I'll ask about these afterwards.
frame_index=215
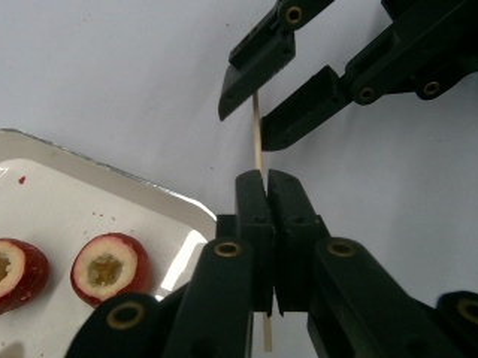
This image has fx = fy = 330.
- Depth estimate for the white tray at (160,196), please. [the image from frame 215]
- 14.7 centimeters
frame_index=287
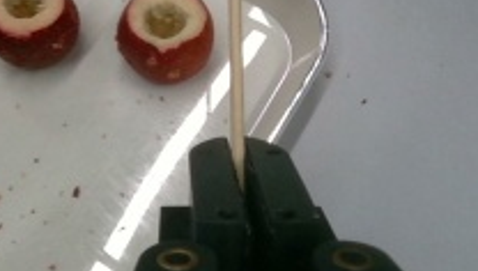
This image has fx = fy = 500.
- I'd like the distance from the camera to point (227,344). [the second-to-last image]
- 4.7 centimeters
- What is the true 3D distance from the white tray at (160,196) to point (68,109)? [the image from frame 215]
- 8.8 centimeters
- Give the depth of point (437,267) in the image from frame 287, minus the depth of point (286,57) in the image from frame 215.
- 3.9 centimeters
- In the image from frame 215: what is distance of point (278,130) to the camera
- 13.9 centimeters
